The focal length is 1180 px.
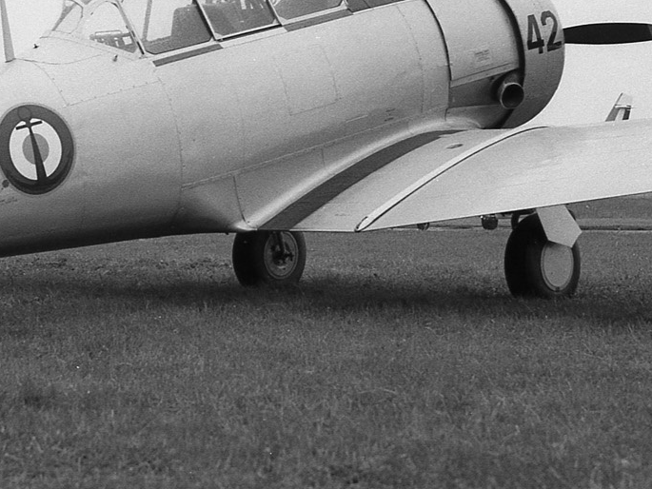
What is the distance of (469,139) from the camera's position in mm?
10035

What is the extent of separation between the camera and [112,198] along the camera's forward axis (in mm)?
8215

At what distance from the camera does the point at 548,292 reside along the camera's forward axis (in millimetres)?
9441

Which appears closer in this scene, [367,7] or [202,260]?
[367,7]

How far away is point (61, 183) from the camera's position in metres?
7.83

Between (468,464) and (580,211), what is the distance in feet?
174

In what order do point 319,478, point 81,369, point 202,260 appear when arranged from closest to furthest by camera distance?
point 319,478 < point 81,369 < point 202,260

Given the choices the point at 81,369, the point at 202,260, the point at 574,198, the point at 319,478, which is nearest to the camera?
the point at 319,478

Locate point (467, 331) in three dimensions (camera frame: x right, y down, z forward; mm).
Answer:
(859, 524, 7335)

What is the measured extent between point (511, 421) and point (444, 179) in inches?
183

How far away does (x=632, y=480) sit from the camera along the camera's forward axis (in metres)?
3.70

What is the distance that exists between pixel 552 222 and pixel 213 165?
2.73m

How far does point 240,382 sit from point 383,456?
4.73ft

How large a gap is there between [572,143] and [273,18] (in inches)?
102

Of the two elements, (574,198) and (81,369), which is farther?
(574,198)

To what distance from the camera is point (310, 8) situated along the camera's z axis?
9.89m

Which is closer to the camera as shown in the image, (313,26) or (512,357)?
(512,357)

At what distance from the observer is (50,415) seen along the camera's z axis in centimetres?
462

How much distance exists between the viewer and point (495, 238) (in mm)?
26979

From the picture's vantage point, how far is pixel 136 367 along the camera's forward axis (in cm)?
579

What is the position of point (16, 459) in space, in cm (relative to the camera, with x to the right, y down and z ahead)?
(-105, 73, 401)

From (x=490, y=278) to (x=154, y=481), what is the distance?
8.66m

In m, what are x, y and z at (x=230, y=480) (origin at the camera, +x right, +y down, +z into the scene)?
(-0.30, 0.73, 3.72)
